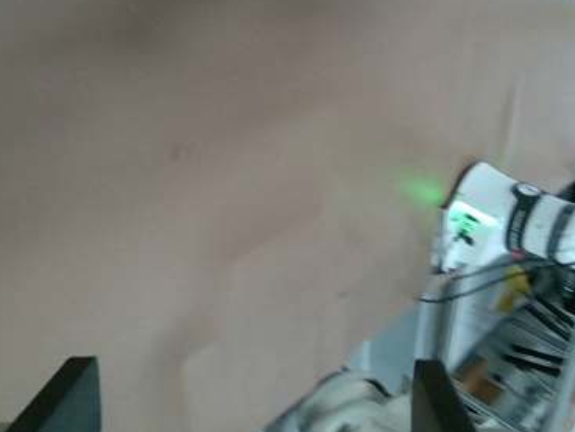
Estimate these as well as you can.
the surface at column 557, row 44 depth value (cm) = 122.0
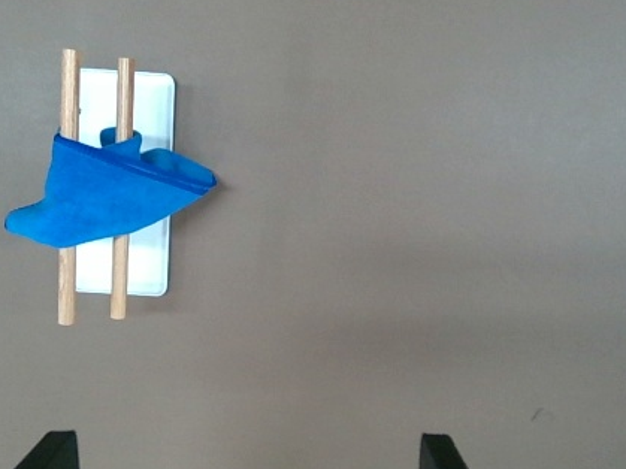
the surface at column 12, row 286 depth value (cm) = 62.3
